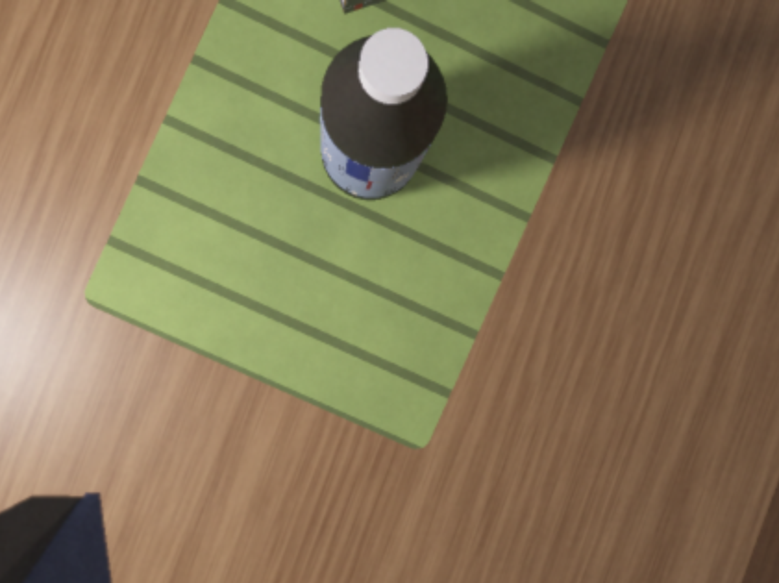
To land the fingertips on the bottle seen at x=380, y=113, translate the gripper 1.7cm to the left, 2.9cm up and 30.7cm forward.
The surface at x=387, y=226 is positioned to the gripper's left.
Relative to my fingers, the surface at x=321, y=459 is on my left.
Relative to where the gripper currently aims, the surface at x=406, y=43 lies 0.5cm to the left and 6.1cm up.
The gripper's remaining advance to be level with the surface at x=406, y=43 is 29.1cm.
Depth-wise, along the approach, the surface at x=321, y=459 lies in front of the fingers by 38.9cm.
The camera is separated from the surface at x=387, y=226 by 54.1cm.
